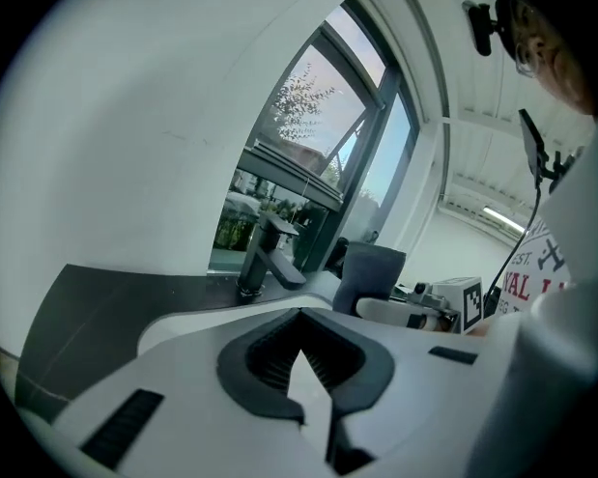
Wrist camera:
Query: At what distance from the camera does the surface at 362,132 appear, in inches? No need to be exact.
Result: 33in
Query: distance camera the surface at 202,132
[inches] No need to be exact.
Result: 8in
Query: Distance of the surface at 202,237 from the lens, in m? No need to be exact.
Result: 0.29m
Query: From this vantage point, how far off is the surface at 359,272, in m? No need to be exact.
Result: 0.14m
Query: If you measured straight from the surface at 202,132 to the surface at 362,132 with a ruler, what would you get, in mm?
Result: 1059mm
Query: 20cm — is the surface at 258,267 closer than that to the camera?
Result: no
